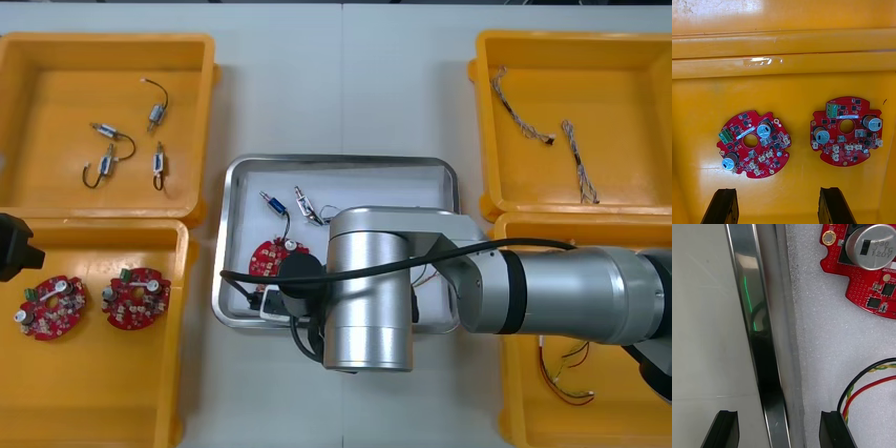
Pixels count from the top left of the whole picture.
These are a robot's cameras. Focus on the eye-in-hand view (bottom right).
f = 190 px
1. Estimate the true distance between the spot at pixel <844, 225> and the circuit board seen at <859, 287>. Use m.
Looks like 0.030 metres.
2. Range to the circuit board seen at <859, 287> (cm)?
Looks like 9.1 centimetres.
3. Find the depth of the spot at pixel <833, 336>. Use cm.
10.4 centimetres, roughly.
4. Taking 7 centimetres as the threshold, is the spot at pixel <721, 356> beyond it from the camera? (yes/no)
Yes
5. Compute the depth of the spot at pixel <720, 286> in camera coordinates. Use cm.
It's 10.4 centimetres away.
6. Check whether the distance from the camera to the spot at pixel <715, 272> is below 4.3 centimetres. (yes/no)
No
